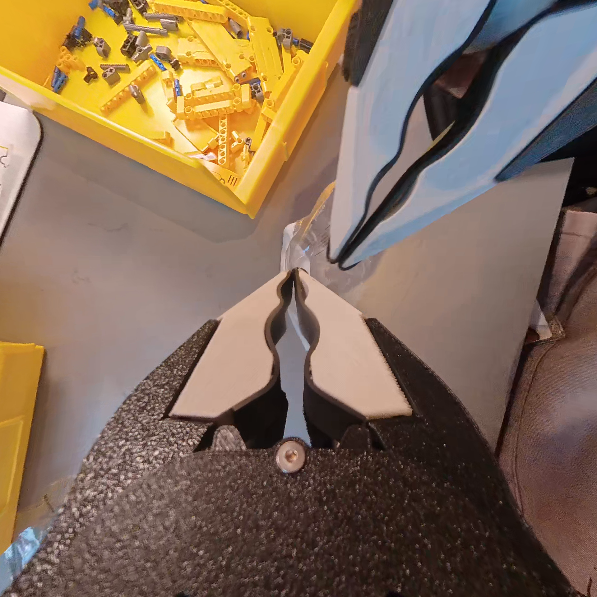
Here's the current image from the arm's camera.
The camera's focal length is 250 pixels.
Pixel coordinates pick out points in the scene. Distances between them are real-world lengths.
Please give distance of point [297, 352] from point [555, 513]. 22.1 cm
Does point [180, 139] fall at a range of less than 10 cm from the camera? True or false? False
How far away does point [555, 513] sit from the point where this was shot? 18.0 cm
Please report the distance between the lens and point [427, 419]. 6.3 cm
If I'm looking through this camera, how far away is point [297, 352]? 24.0 cm
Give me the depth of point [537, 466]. 19.6 cm
